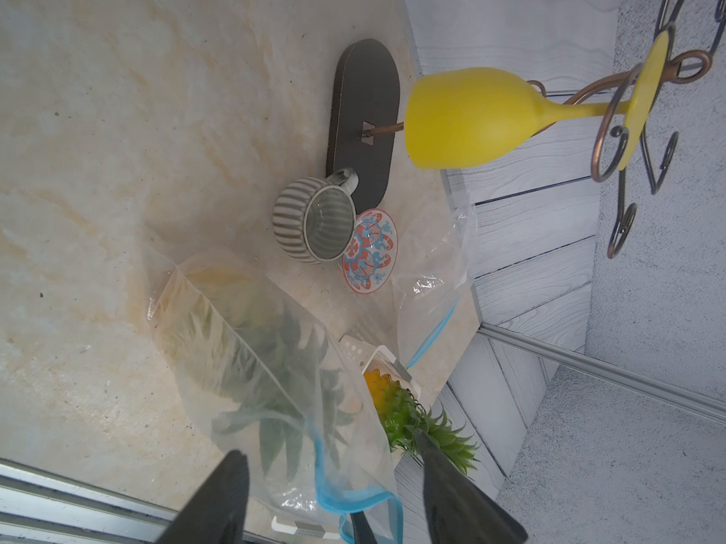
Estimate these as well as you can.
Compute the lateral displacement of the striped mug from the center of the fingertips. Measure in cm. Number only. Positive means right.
0.1

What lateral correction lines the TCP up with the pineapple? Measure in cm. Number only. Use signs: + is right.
12.3

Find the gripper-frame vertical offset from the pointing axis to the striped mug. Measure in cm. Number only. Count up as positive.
1.0

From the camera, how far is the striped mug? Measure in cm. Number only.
38.0

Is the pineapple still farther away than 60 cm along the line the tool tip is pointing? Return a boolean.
False

